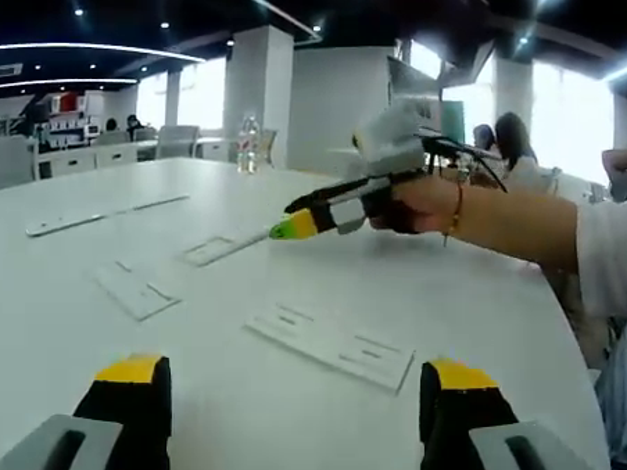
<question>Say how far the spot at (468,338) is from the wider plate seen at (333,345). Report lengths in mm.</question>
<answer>It's about 104 mm.</answer>
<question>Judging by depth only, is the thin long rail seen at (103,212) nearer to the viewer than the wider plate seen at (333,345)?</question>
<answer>No</answer>
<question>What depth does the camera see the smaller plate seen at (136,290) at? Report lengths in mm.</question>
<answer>I'd estimate 205 mm.</answer>
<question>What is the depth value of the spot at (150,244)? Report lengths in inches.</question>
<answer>That's 11.4 in.</answer>
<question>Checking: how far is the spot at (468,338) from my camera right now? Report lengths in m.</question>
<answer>I'd estimate 0.189 m.</answer>
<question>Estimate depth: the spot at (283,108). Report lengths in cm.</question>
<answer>It's 425.0 cm away.</answer>
